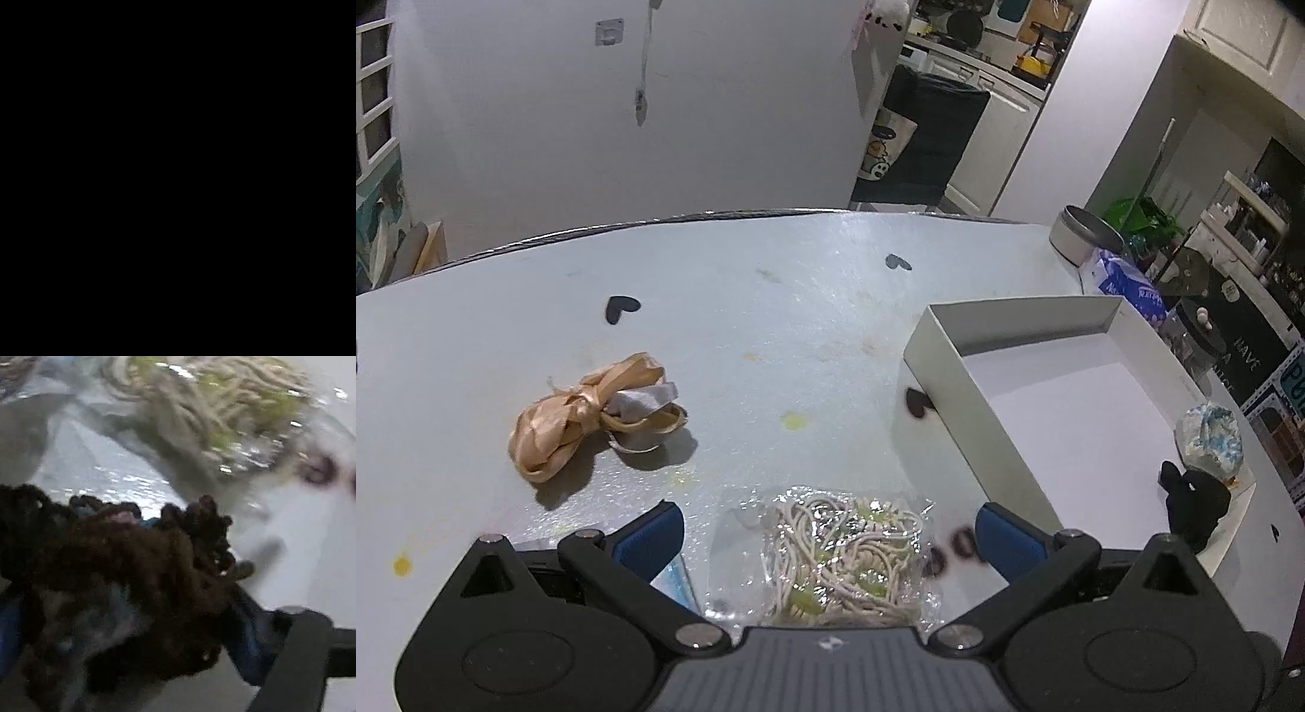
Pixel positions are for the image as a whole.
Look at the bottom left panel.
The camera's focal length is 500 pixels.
Compute the depth of the spot at (22, 479) in camera coordinates. (Unit: centimeters) Answer in JSON. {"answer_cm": 21.5}
Measure the spot at (202, 608) to the spot at (338, 380), straight line. (Unit: centimeters) Answer in JSON. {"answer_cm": 16.8}
quick check: the spot at (159, 498) or the spot at (120, 705) closer to cam? Answer in JSON. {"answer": "spot at (120, 705)"}
Between the spot at (338, 380) and the spot at (323, 601), which is further from where the shot was taken? Answer in JSON. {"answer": "spot at (338, 380)"}
Depth of the spot at (202, 608) from the viewer (centimeters)? Answer in JSON. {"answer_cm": 12.6}
Compute the depth of the spot at (29, 629) in camera coordinates. (Unit: centimeters) Answer in JSON. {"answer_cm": 12.0}
Using depth, how far is the spot at (29, 629) from the spot at (22, 479) (centimeters)? Answer in JSON. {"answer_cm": 11.2}
